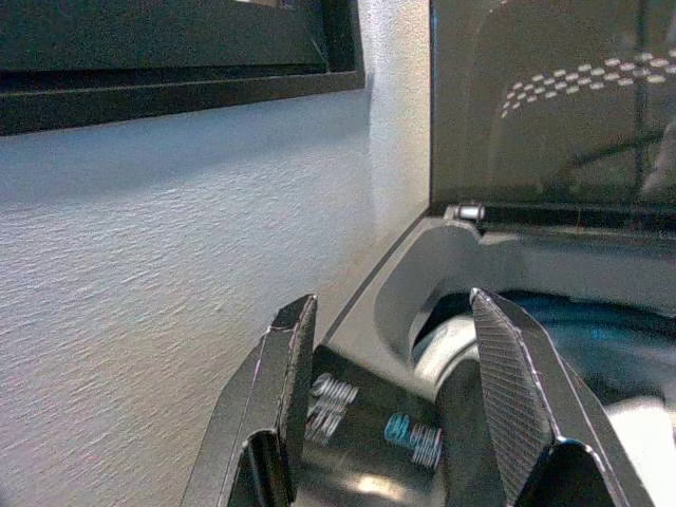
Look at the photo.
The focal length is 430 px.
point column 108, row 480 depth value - 34 cm
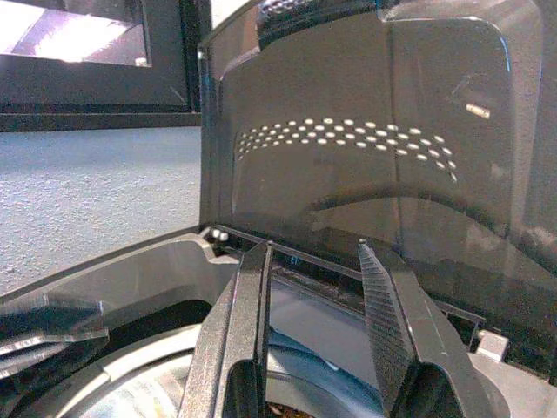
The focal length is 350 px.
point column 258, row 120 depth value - 41 cm
